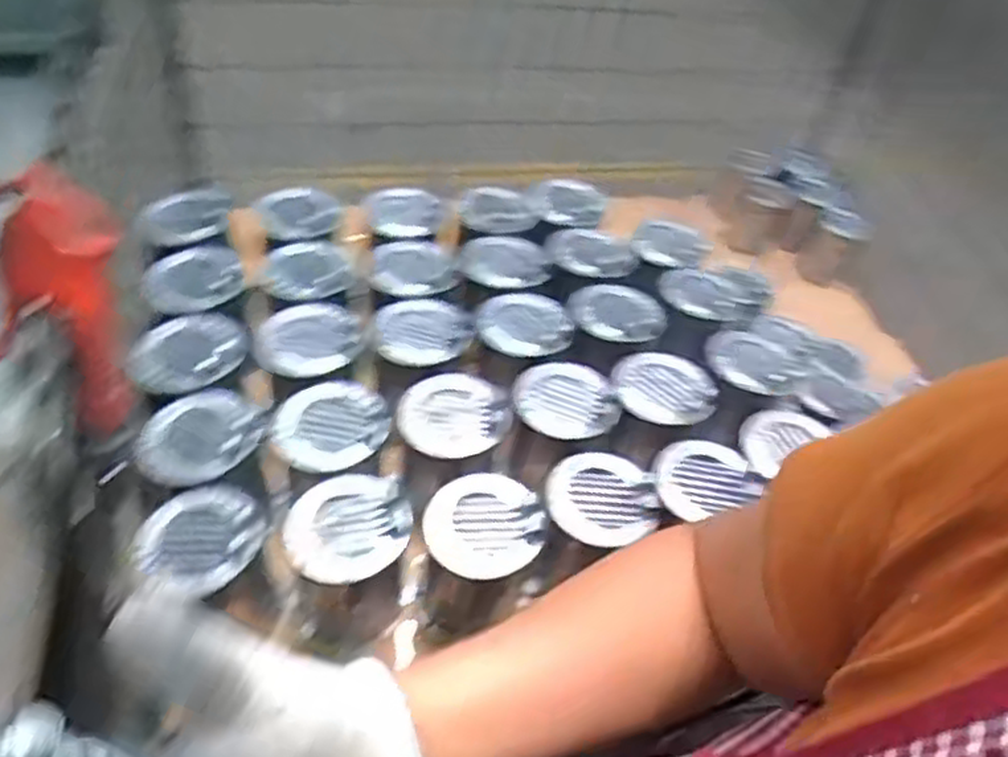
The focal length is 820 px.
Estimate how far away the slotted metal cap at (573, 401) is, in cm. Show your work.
Opposite edges: (512, 402), (618, 402)
True span ≈ 9.5 cm
Span in the image = 618 − 512 = 106 px
Depth = focal length × true span / span in the image = 820 × 9.5 / 106 = 73.5 cm
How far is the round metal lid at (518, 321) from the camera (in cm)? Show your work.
Opposite edges: (475, 325), (573, 325)
True span ≈ 9.5 cm
Span in the image = 573 − 475 = 98 px
Depth = focal length × true span / span in the image = 820 × 9.5 / 98 = 79.5 cm
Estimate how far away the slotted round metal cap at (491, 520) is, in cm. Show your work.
Opposite edges: (421, 525), (545, 525)
True span ≈ 9.7 cm
Span in the image = 545 − 421 = 124 px
Depth = focal length × true span / span in the image = 820 × 9.7 / 124 = 64.1 cm
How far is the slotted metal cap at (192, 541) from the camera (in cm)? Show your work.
Opposite edges: (134, 540), (264, 540)
True span ≈ 9.7 cm
Span in the image = 264 − 134 = 130 px
Depth = focal length × true span / span in the image = 820 × 9.7 / 130 = 61.2 cm
